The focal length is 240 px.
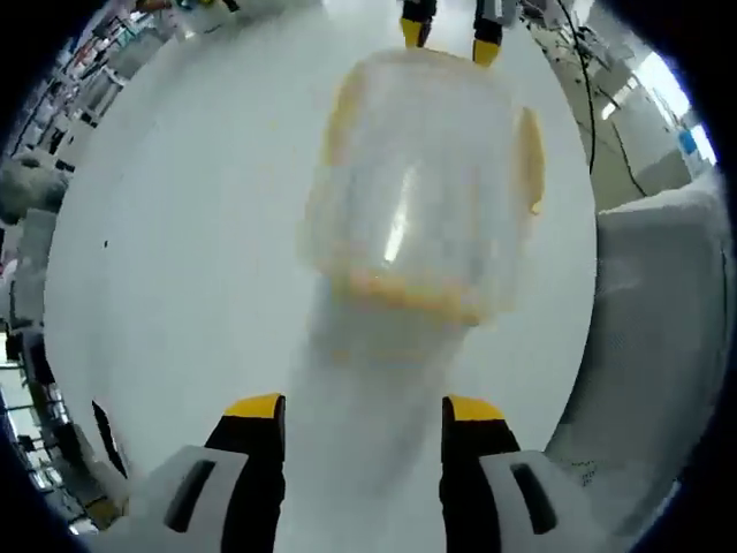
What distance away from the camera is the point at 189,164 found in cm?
19.0

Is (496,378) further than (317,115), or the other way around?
(317,115)

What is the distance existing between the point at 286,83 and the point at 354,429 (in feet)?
1.121

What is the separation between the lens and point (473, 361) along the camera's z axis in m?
0.158

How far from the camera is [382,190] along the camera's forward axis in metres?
0.172

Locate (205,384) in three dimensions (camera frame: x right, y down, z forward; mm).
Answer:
(-141, 88, 168)

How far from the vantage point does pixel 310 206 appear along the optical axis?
0.573 feet

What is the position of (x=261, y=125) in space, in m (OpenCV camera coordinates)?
(-0.102, -0.157, 0.187)

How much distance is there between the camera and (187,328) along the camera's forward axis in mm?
173

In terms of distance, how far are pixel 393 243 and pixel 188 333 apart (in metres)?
0.192

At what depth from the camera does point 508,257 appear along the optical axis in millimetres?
163

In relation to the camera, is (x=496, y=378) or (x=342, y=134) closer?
(x=496, y=378)

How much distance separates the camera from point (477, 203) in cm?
16.7

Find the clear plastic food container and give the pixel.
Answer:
(416, 172)

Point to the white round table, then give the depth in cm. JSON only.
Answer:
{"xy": [172, 232], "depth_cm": 18.4}

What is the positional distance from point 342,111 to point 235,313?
199 millimetres

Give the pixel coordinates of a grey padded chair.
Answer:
[656, 300]

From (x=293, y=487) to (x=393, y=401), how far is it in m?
0.131

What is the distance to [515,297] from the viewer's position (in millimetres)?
160
